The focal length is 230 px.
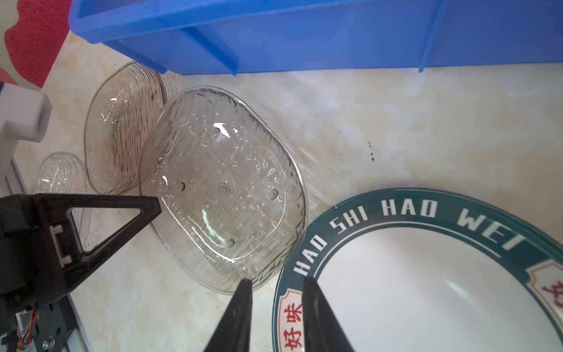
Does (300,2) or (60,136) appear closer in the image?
(300,2)

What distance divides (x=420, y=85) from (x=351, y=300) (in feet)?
0.489

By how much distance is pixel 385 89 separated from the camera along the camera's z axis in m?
0.167

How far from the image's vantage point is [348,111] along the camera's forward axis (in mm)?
177

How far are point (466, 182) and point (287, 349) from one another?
15.9 centimetres

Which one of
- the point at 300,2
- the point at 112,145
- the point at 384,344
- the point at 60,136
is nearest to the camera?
the point at 300,2

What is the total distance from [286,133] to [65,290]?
18.5 centimetres

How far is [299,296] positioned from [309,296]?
10.0cm

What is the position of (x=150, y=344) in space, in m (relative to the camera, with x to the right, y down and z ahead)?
(-0.133, 0.159, 0.237)

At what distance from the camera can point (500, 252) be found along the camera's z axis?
0.426 feet

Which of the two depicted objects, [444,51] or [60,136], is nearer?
[444,51]

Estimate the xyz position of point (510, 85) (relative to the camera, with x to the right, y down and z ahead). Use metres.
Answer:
(0.142, -0.053, 0.140)

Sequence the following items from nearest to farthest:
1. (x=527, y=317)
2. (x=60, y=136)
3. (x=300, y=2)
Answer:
(x=300, y=2)
(x=527, y=317)
(x=60, y=136)

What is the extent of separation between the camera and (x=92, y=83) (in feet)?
1.061

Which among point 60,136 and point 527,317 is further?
point 60,136

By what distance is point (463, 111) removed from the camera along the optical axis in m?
0.149

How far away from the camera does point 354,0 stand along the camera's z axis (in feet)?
0.306

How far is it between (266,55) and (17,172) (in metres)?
0.509

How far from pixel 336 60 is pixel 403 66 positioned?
0.047 metres

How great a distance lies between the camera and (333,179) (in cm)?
17.8

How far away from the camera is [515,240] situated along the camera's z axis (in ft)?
0.411

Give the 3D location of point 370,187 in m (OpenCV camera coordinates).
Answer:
(0.065, 0.008, 0.167)

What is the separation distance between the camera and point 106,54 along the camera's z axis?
0.316 m
